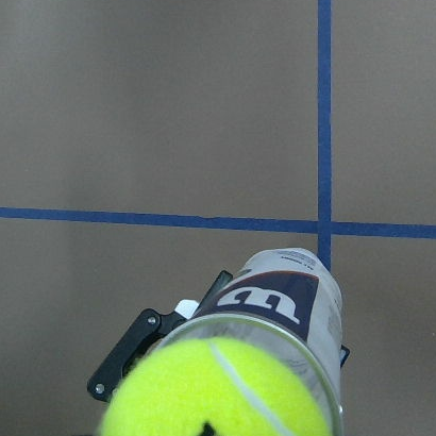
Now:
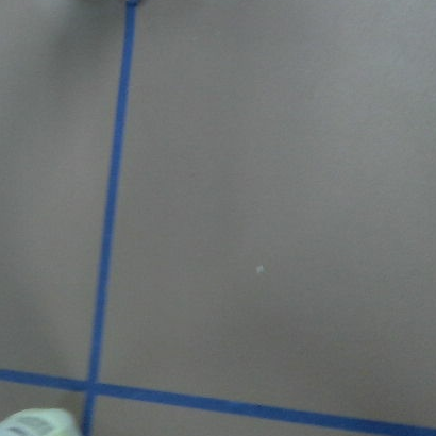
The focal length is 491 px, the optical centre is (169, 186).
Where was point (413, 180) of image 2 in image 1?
out of view
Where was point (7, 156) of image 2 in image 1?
out of view
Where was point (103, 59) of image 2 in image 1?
out of view
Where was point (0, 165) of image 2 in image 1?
[181, 0]
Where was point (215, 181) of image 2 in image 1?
out of view
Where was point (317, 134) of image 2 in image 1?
out of view
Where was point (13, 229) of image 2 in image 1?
[203, 70]
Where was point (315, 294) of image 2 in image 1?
out of view
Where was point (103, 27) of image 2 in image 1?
out of view
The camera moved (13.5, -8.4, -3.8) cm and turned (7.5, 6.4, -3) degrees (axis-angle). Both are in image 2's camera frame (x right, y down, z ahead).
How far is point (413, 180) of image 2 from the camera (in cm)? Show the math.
Same point in image 1: out of view, so can't triangulate
Depth: about 39.2 cm
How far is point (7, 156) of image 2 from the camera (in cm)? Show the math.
Same point in image 1: out of view, so can't triangulate
Depth: about 48.2 cm
